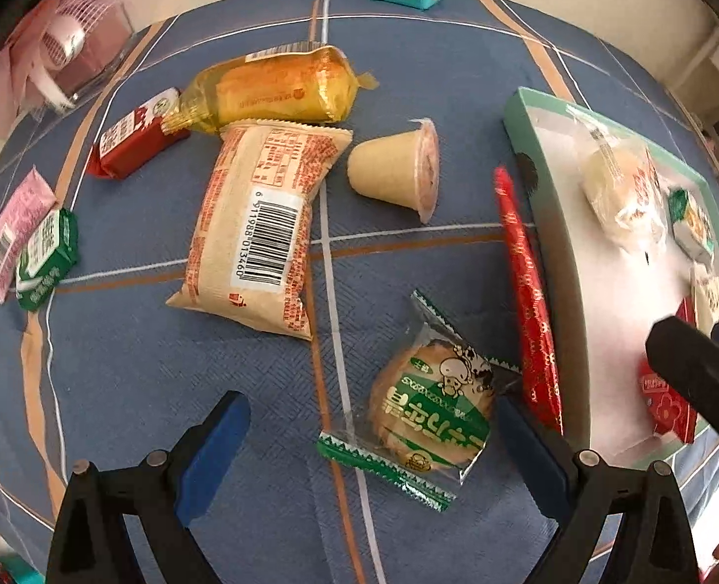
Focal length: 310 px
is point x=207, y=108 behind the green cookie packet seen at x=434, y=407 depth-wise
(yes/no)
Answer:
yes
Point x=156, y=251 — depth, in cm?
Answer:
Depth: 14.7 cm.
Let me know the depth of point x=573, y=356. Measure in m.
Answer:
The depth is 0.127 m.
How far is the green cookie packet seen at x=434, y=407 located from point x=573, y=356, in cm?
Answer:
Somewhere around 8.5 cm.
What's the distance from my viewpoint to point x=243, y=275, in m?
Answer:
The camera is 0.125 m from point x=243, y=275.
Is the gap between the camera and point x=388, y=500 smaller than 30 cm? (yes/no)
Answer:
yes
